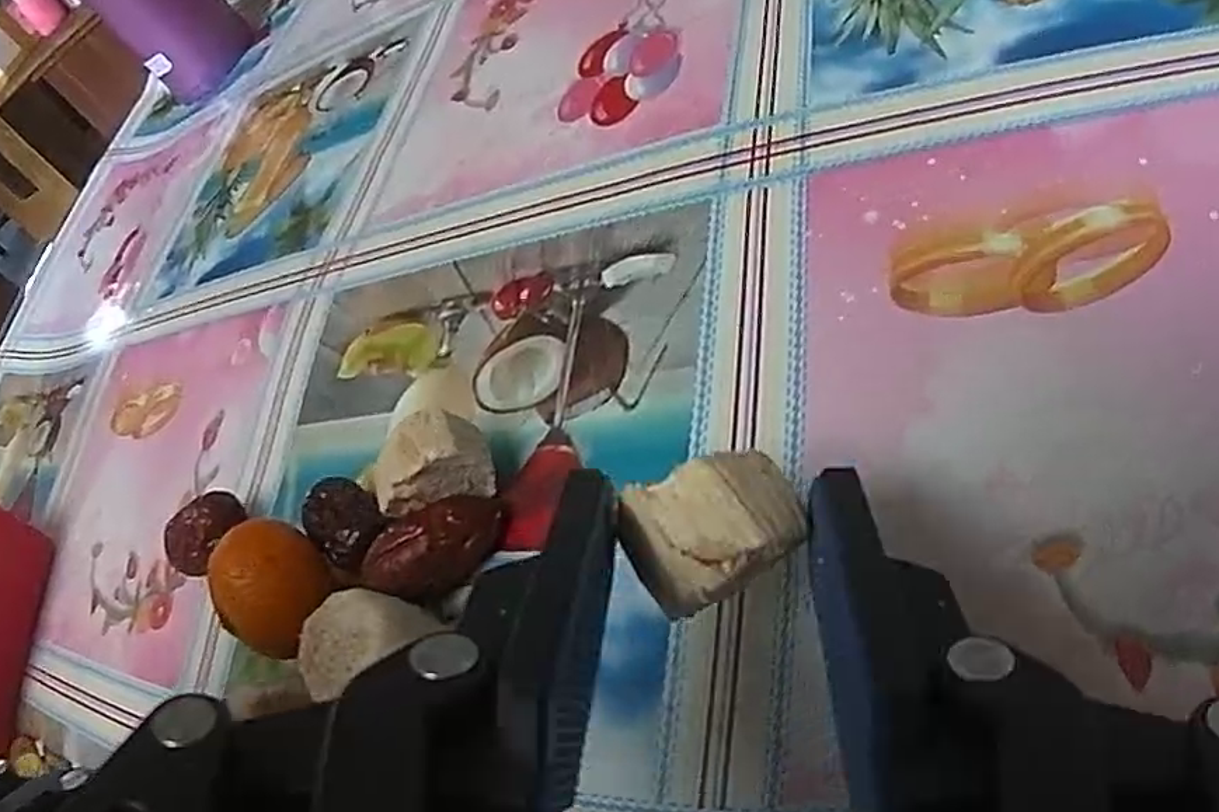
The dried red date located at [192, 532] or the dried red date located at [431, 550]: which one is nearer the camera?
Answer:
The dried red date located at [431, 550].
